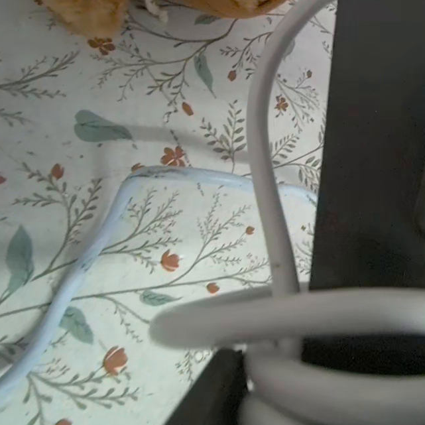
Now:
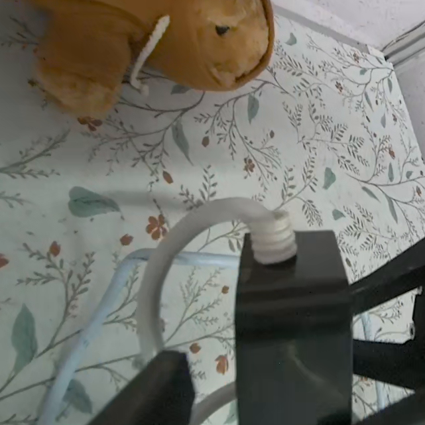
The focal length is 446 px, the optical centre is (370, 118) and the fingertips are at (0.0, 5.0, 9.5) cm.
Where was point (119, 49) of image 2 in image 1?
out of view
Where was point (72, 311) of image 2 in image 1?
[74, 237]
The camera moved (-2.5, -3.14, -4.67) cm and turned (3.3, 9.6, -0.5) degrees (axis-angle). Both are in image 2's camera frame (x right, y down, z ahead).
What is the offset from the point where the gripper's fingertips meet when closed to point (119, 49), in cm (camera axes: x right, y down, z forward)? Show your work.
Match in image 1: out of view, so can't triangulate
Estimated depth ≈ 28.2 cm
Right of the camera ≈ -15.8 cm
Down from the camera ≈ -4.1 cm
From the fingertips = (right, down, depth) − fingertips = (-15.8, -4.1, 28.2) − (0.0, 5.0, 9.5) = (-15.8, -9.1, 18.7) cm
Between the fingers? no
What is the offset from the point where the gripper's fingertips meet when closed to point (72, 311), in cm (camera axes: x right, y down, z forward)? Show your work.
Match in image 1: (74, 237)
Lens distortion: small
With the camera's turn undone = (74, 237) rotated by (-3.3, -9.6, 0.5) degrees = (-57, 281)
Shift in x = -57 − 72 = -129 px
Pixels from centre = -57 − 370 = -427 px
Depth = (focal length × move right − pixels from centre × move ahead) ÷ shift = (446 × (-2.5) − (-427) × (-4.67)) ÷ (-129) = (-1115 − 1994.09) ÷ (-129) = -3109.09 ÷ (-129) = 24.1 cm
Right of the camera ≈ -16.0 cm
Down from the camera ≈ 9.8 cm
From the fingertips = (right, down, depth) − fingertips = (-16.0, 9.8, 24.1) − (0.0, 5.0, 9.5) = (-16.0, 4.8, 14.6) cm
Between the fingers? no
